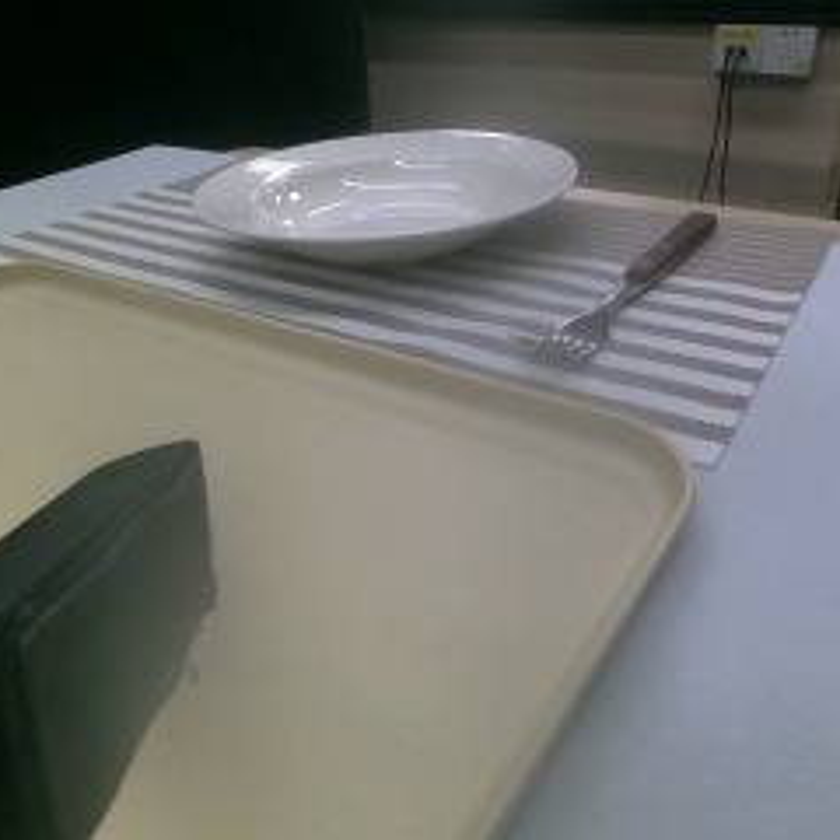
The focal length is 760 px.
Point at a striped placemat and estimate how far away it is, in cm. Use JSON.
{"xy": [439, 309], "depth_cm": 35.1}
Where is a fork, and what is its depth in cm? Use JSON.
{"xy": [579, 341], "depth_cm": 32.0}
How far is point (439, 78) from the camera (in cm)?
162.4
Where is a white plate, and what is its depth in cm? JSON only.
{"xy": [365, 201], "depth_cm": 47.5}
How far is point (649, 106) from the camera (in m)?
1.46
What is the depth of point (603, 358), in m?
0.31
